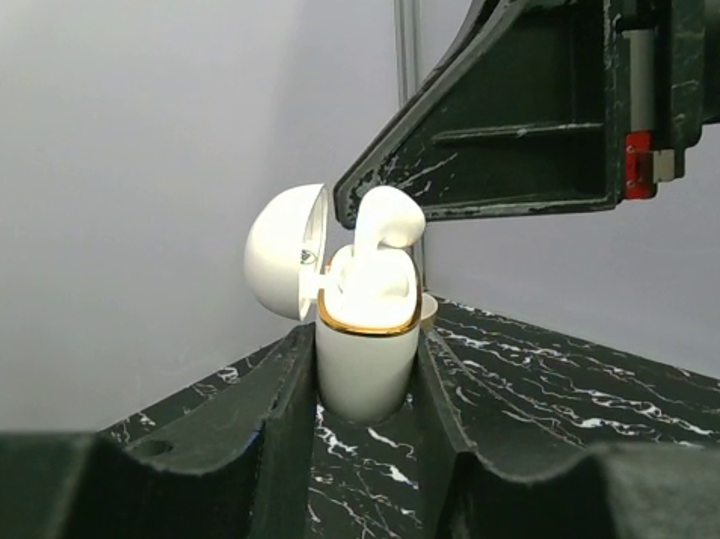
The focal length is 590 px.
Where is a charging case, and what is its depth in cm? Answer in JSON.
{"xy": [366, 343], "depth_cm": 11.7}
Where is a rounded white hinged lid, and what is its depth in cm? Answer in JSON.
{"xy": [286, 239], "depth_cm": 11.9}
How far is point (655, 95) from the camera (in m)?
0.169
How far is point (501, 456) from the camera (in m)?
0.070
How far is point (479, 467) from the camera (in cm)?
6.5
